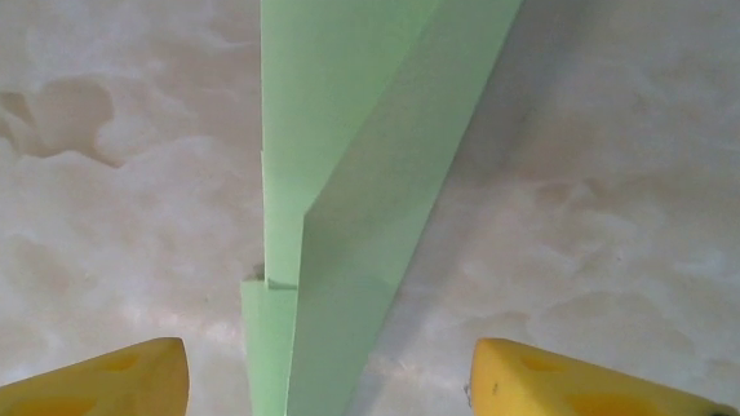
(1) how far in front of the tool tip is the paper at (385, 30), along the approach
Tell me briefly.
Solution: 7.8 centimetres in the pointing direction.
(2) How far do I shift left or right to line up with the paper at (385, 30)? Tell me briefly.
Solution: My estimate is 1.6 centimetres right.
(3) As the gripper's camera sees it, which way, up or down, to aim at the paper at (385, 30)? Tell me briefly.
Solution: Up in the wrist-cam view.
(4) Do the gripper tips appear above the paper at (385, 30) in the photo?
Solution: No.
